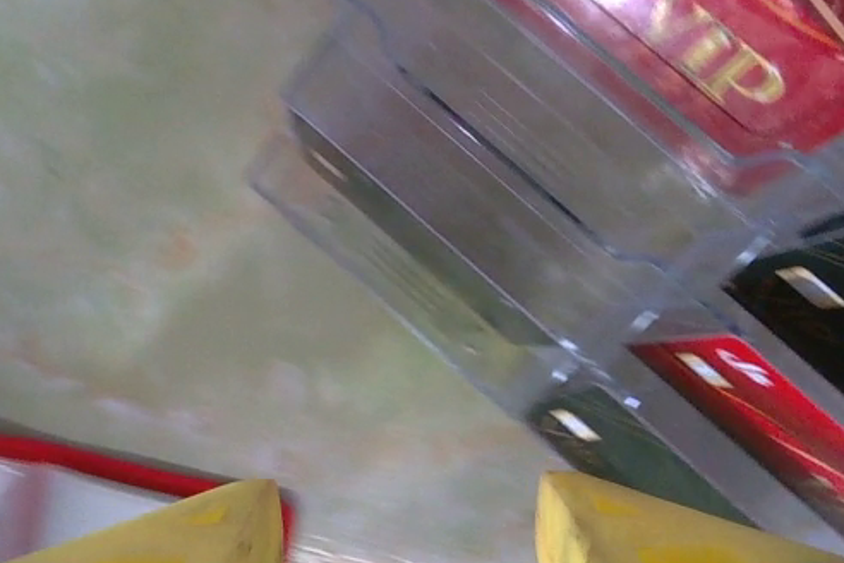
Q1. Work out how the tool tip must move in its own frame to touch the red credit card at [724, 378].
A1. right 2.9 inches, down 0.8 inches and forward 2.3 inches

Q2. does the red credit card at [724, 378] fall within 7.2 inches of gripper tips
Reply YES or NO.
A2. YES

